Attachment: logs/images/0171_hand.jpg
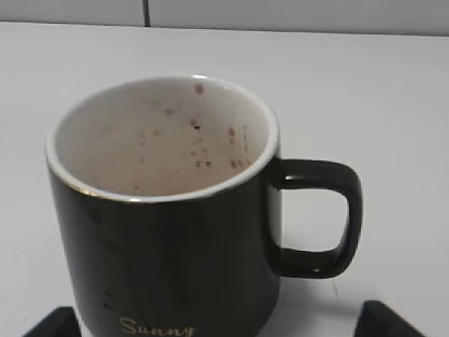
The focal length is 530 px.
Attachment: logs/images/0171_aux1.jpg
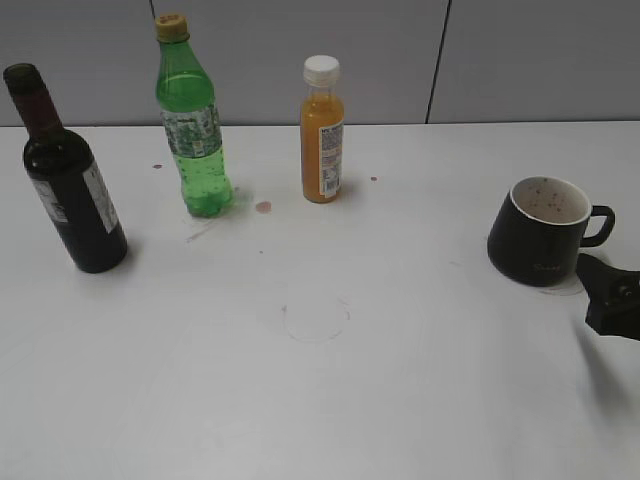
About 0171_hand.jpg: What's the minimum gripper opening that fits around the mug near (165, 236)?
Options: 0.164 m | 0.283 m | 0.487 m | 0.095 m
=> 0.095 m
